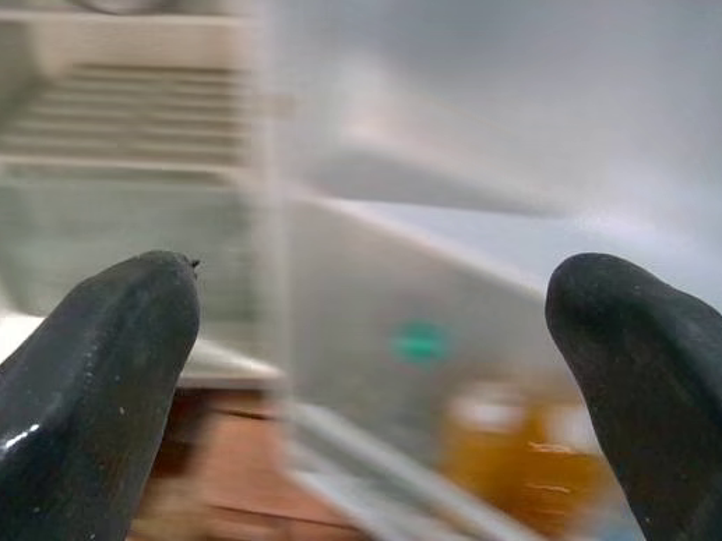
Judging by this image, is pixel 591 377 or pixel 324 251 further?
pixel 324 251

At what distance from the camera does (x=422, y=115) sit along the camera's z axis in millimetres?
362

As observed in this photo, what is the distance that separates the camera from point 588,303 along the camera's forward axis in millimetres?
88

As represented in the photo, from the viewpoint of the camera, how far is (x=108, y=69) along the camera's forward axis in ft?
2.627

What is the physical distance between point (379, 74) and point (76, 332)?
320mm

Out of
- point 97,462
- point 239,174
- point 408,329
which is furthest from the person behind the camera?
point 239,174

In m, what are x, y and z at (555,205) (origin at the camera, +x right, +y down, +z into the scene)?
(0.116, -0.039, 0.347)

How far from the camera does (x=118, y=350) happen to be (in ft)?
0.221

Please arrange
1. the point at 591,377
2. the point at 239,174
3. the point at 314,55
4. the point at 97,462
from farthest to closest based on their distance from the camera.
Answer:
1. the point at 239,174
2. the point at 314,55
3. the point at 591,377
4. the point at 97,462

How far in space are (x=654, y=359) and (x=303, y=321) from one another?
1.260ft

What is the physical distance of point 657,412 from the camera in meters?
0.074

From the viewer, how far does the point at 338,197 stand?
36.5cm

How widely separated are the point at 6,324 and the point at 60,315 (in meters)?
0.773

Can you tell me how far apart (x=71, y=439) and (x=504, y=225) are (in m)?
0.313

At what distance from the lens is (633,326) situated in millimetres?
79

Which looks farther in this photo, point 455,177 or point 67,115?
point 67,115

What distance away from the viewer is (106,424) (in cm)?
6.6

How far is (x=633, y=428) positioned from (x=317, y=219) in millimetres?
311

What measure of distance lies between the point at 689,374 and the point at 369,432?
44.7 centimetres

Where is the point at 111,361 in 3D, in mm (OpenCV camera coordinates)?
(-29, 11, 66)

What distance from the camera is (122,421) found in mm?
70

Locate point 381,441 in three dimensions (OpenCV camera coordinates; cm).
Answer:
(1.7, 14.4, 48.9)

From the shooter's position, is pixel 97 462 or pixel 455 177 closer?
pixel 97 462
